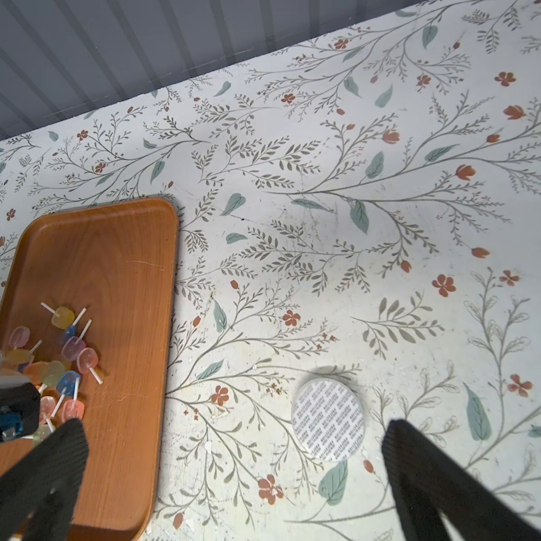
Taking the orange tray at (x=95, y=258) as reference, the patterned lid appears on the right side in the photo.
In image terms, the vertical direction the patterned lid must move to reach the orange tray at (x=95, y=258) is up.
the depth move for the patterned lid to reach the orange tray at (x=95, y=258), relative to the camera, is farther
